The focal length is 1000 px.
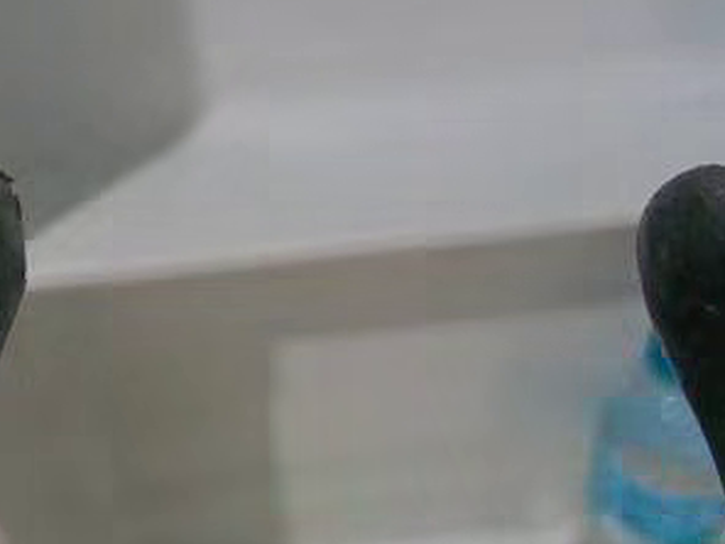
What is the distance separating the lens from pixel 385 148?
0.35 metres

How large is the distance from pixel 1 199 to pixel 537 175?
26.4cm

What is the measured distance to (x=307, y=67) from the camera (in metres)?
0.34

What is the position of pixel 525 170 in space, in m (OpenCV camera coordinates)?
(0.055, -0.035, 0.342)

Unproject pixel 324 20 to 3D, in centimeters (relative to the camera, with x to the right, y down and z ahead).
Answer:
(-1.3, -8.5, 32.8)

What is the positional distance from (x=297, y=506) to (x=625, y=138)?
0.29 meters

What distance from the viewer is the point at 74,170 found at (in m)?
0.34

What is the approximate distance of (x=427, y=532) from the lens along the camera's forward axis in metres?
0.57

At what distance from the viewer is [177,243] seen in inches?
13.05

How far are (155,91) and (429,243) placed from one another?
108mm

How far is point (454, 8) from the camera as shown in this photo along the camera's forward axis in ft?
1.08

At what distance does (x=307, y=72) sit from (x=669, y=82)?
12.8cm

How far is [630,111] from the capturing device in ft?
1.16

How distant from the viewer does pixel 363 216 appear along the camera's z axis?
0.33m

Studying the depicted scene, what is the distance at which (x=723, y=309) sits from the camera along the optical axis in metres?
0.09

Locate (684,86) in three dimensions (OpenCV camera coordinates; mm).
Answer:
(113, -66, 355)
